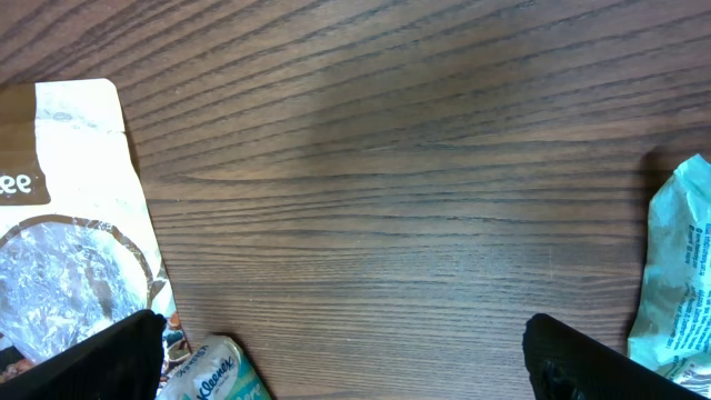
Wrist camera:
Where's the Kleenex pack at (217,376) relative to the claw, left or right? Left, no doubt.
How much more forward travel do the fingers need to be level with the Kleenex pack at (217,376)? In centimeters, please. Roughly 8.4 centimeters ahead of the tips.
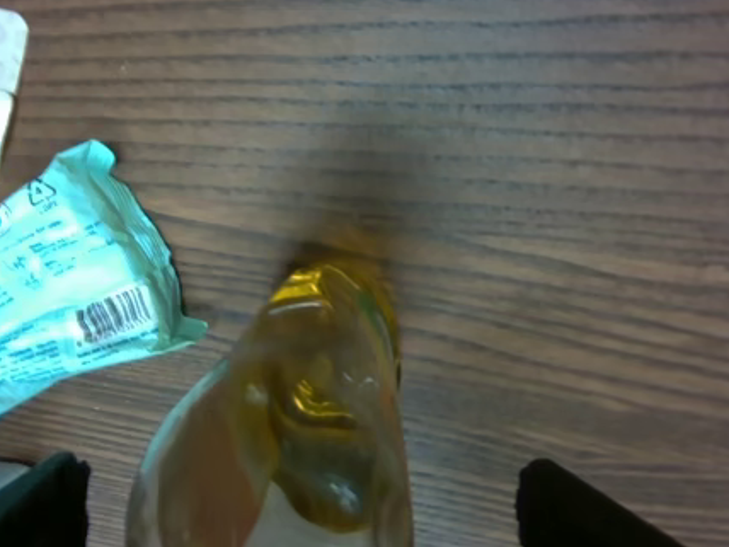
Where's the barcode relative to the claw, left or right? Left, no doubt.
How much more forward travel do the fingers need to be level with the barcode? In centimeters, please. Roughly 9.3 centimeters ahead of the tips.
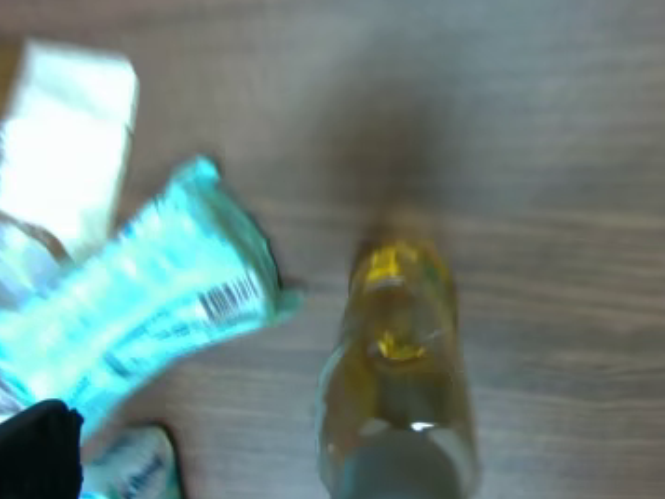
How much more forward travel do the fingers need to be level with the bottle at (399,384)? In centimeters, please. Roughly 5.3 centimeters ahead of the tips.
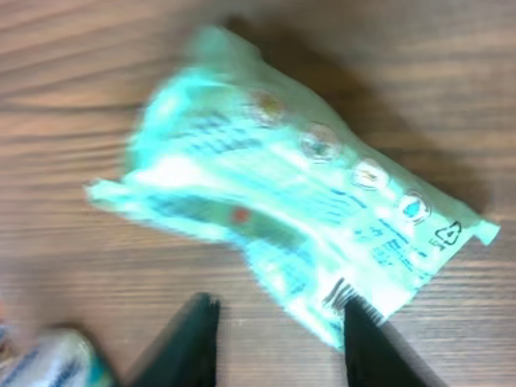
How much more forward travel do the fingers need to be level with the teal packet? In centimeters, please. Roughly 4.7 centimeters ahead of the tips.
